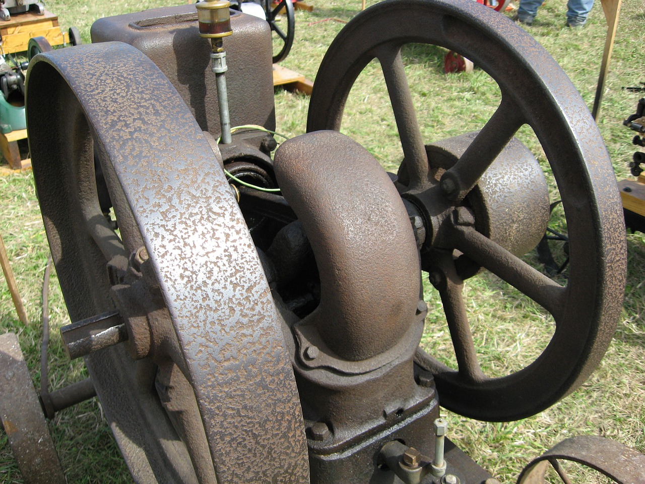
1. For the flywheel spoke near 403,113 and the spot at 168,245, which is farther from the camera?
The flywheel spoke near 403,113
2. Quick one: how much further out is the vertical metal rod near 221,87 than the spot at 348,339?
279 mm
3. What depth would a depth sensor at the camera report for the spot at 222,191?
825 mm
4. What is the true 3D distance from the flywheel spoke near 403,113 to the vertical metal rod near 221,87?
253 mm
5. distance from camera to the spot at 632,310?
1630 mm
